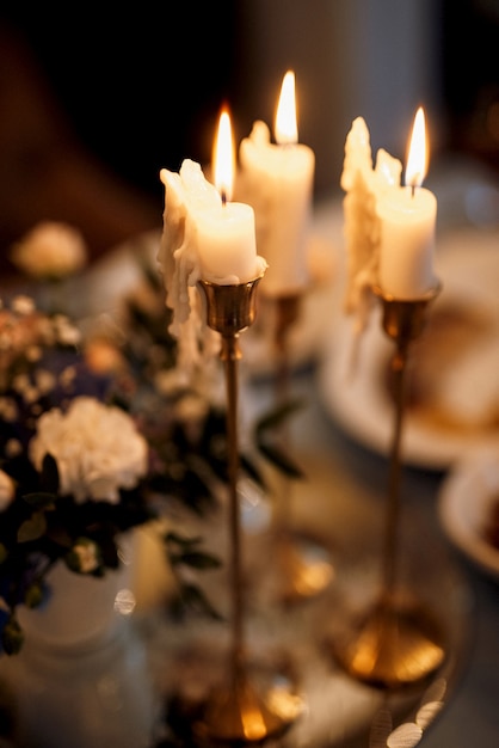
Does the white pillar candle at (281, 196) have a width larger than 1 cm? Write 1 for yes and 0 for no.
1

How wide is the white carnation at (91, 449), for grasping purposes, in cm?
Approximately 4.7 cm

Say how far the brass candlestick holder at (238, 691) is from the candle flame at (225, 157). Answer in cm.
Approximately 23.8 cm

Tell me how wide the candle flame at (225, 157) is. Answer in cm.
Approximately 0.8 cm

